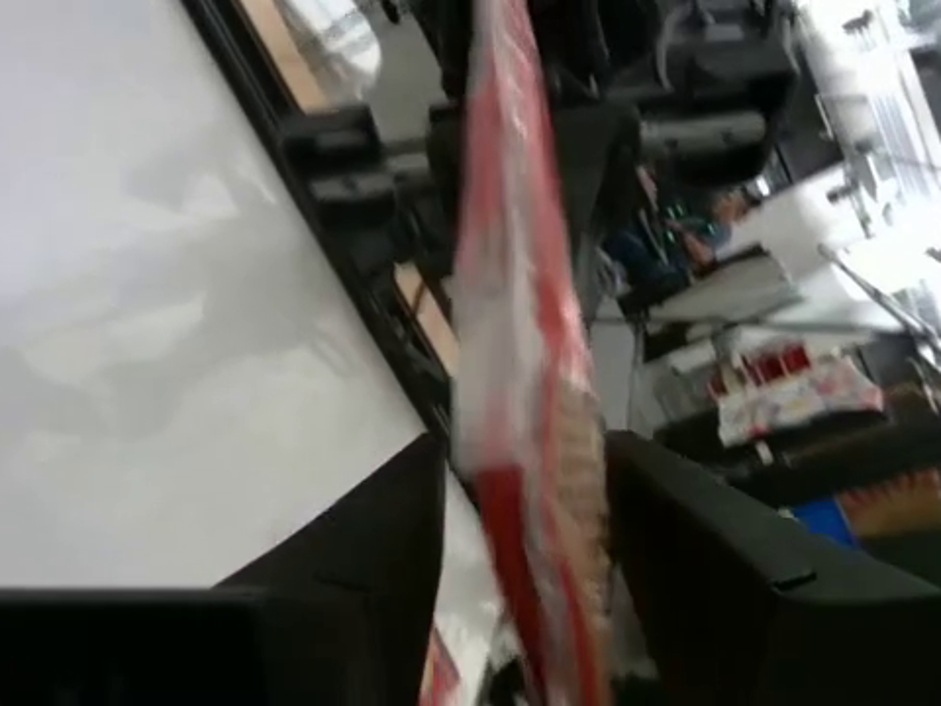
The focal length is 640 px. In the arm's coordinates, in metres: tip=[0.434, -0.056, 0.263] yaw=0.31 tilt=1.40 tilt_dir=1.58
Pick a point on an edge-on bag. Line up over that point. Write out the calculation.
Edge-on bag: pixel (512, 373)
Spot straight below the gripper: left of the image
Error right in the image ≈ -0.021 m (as if seen from straight overhead; perspective puts the point's pixel right of the landing spot)
Error up in the image ≈ -0.001 m
Image right, in the arm's axes = (cos(yaw), sin(yaw)) = (cos(0.31), sin(0.31)) = (0.952, 0.305)
Image up, in the arm's axes = (-sin(yaw), cos(yaw)) = (-0.305, 0.952)
Move = error right × image right + error up × image up = -0.021 × (0.952, 0.305) + (-0.001) × (-0.305, 0.952) = (-0.020, -0.007) m
Target = tip + move = (0.434, -0.056) + (-0.020, -0.007) = (0.414, -0.063) m
Length of the move = √((-0.020)² + (-0.007)²) = 0.021 m
Lined up before the move (within 0.02 m)? 0.021 ≥ 0.02, so no
